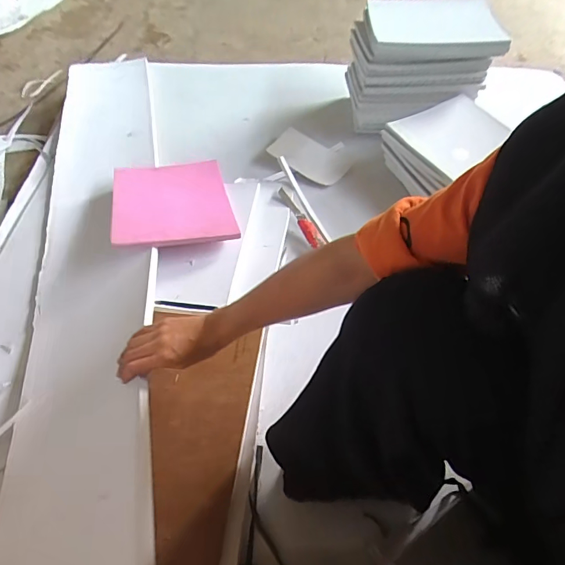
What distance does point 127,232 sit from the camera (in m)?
0.724

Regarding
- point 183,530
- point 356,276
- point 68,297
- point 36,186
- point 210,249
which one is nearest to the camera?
point 356,276

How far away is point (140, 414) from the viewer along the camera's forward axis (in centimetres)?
50.1

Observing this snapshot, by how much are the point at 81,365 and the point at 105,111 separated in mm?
798

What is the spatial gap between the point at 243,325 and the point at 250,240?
315mm

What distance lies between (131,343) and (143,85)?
0.911 metres

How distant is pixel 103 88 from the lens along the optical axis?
115.3cm

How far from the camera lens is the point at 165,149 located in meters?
1.250

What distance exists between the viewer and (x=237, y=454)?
58.0 cm

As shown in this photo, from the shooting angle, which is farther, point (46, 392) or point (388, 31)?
point (388, 31)

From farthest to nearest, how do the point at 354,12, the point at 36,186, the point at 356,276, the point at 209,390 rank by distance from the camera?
1. the point at 354,12
2. the point at 36,186
3. the point at 209,390
4. the point at 356,276

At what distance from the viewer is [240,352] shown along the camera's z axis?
2.144 feet

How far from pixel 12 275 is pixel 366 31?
939 millimetres

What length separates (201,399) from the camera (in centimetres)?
61.2

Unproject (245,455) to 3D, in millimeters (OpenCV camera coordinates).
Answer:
(-52, 238, 591)

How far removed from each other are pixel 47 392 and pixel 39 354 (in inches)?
2.40

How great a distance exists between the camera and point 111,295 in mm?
717

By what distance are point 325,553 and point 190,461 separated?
8.50 inches

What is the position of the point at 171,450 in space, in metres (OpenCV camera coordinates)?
(-0.146, 0.221, 0.565)

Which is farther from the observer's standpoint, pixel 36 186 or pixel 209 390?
pixel 36 186

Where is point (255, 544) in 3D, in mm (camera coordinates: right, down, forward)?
(-35, 340, 558)

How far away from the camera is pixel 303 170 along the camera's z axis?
3.356 ft
